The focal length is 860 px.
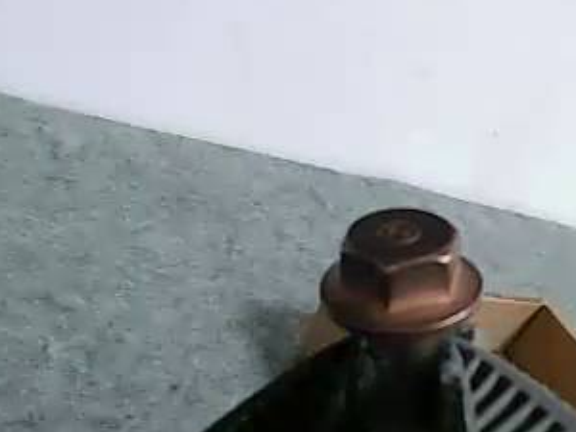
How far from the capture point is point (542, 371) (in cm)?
46.0

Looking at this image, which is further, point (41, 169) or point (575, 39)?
point (575, 39)

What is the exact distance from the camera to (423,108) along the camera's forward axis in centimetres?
58.3

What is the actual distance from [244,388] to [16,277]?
0.10 meters

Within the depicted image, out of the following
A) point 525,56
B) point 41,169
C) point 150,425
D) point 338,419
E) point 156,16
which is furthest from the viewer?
point 525,56

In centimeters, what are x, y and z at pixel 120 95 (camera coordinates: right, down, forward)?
(-9.5, -6.9, 51.5)

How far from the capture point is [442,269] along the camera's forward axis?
105 mm

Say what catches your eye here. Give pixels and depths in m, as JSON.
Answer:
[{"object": "copper bolt", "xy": [404, 354], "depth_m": 0.110}]

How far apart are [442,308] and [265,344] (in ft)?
1.01

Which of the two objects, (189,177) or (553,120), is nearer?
(189,177)

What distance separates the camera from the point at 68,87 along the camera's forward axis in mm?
504

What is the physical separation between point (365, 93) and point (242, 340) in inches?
8.71

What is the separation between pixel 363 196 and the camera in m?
0.58

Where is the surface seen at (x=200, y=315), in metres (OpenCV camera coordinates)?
(-0.040, 0.046, 0.407)

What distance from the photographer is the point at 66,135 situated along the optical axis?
483mm

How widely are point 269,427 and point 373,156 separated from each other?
49.4 cm

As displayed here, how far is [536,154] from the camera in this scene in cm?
64.3

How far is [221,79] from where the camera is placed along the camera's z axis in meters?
0.53
